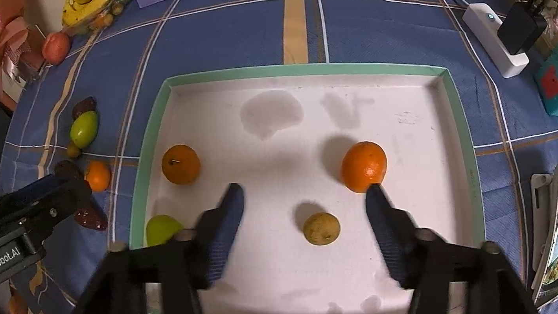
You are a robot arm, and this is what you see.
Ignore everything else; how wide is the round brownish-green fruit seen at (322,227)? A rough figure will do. 0.03 m
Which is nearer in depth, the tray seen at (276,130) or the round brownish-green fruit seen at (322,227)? the round brownish-green fruit
